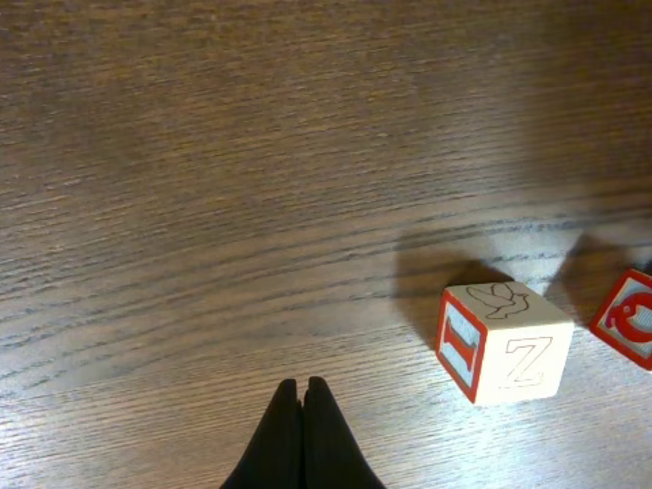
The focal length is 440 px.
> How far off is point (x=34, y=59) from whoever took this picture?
approx. 4.4 inches
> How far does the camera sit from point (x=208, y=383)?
approx. 6.1 inches
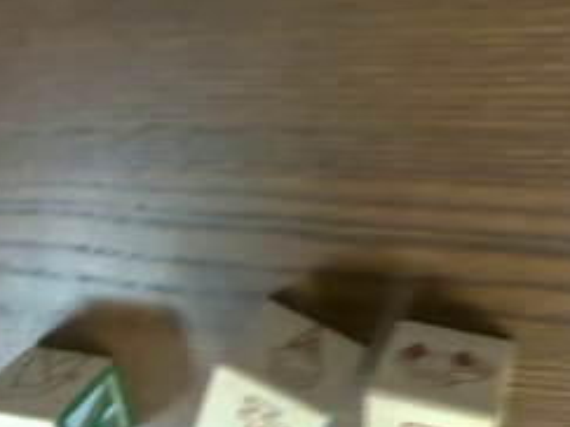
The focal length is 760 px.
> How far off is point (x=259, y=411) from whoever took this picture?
approx. 7.5 inches
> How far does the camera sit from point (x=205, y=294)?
approx. 8.7 inches
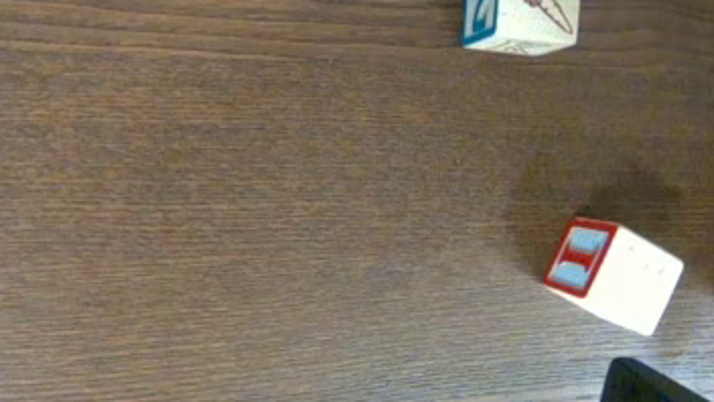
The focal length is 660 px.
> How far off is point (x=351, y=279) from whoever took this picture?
approx. 9.8 inches
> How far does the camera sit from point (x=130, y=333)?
approx. 9.0 inches
